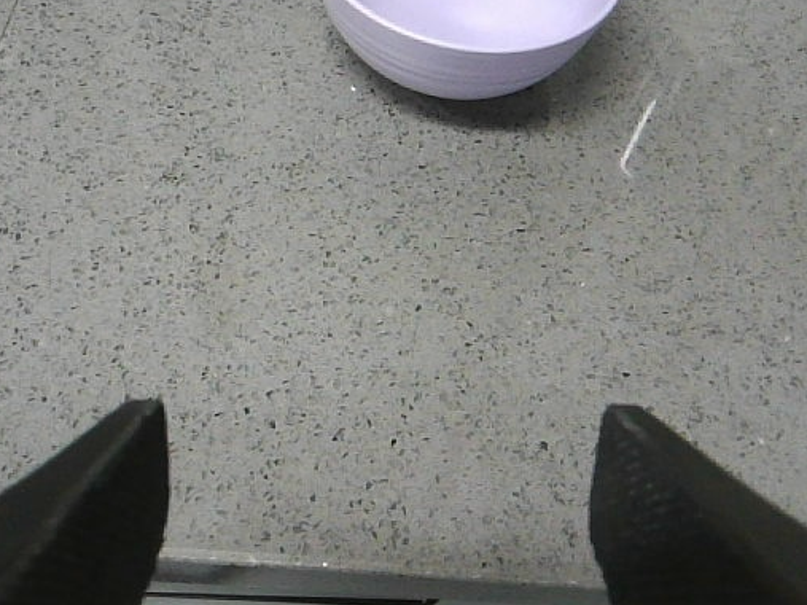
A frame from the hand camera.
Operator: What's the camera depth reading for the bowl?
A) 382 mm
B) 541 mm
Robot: A) 382 mm
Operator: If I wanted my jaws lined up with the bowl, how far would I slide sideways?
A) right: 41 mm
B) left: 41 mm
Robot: A) right: 41 mm
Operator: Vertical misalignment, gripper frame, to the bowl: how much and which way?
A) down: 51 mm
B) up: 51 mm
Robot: B) up: 51 mm
